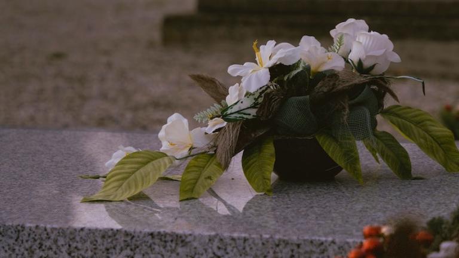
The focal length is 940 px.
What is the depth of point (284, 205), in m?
1.56
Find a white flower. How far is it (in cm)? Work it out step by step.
Position in the image: (263, 64)
Edges: (241, 82), (293, 46)
Apparent span = √((293 - 241)² + (82 - 46)²) = 63 px
Actual span ≈ 10.8 cm
Distance = focal length × actual span / apparent span = 940 × 10.8 / 63 = 161.1 cm
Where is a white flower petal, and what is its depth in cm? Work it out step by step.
Position in the image: (176, 137)
Edges: (176, 113), (176, 157)
Apparent span = 157 - 113 = 44 px
Actual span ≈ 7.8 cm
Distance = focal length × actual span / apparent span = 940 × 7.8 / 44 = 166.6 cm
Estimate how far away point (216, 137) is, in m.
1.67
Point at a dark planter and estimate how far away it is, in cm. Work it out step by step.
Position in the image: (303, 160)
Edges: (275, 153), (340, 171)
Apparent span = √((340 - 275)² + (171 - 153)²) = 67 px
Actual span ≈ 11.8 cm
Distance = focal length × actual span / apparent span = 940 × 11.8 / 67 = 165.6 cm
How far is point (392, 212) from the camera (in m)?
1.52
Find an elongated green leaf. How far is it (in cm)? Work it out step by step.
Position in the image: (132, 175)
Edges: (81, 200), (171, 156)
Apparent span = √((171 - 81)² + (200 - 156)²) = 100 px
Actual span ≈ 16.9 cm
Distance = focal length × actual span / apparent span = 940 × 16.9 / 100 = 158.9 cm
